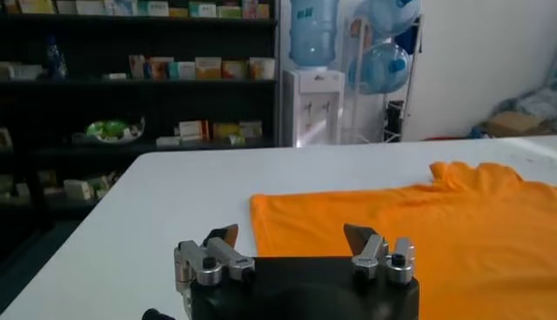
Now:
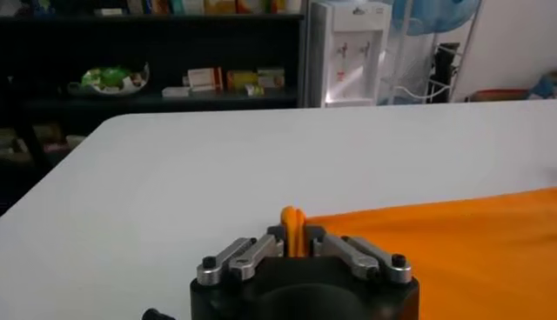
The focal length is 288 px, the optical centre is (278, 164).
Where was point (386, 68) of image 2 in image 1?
[345, 121]
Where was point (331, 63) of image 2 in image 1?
[299, 117]
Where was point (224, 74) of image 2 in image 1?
[211, 126]
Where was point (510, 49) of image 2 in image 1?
[445, 105]
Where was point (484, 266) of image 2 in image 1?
[347, 216]
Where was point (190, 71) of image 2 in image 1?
[180, 123]
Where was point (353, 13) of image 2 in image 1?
[315, 79]
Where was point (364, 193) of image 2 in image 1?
[297, 190]
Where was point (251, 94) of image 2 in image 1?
[233, 142]
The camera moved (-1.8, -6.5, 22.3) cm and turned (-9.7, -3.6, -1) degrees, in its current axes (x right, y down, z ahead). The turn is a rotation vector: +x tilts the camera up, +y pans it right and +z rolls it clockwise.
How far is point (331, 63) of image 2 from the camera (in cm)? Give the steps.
Match in image 1: (299, 117)
Lens distortion: small
With the camera's turn undone = (299, 117) rotated by (9.7, 3.6, 1) degrees = (320, 65)
Parallax in x = 320 − 331 = -11 px
Pixels from centre = 320 − 278 = 42 px
Depth = (focal length × move right − pixels from centre × move ahead) ÷ parallax = (288 × (-1.8) − 42 × 22.3) ÷ (-11) = (-518.4 − 936.6) ÷ (-11) = -1455 ÷ (-11) = 132.3 cm
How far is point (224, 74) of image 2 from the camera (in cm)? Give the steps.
Match in image 1: (211, 126)
Lens distortion: small
With the camera's turn undone = (211, 126) rotated by (9.7, 3.6, 1) degrees = (229, 75)
Parallax in x = 229 − 224 = 5 px, too small to triangulate
Depth ≈ 160.1 cm
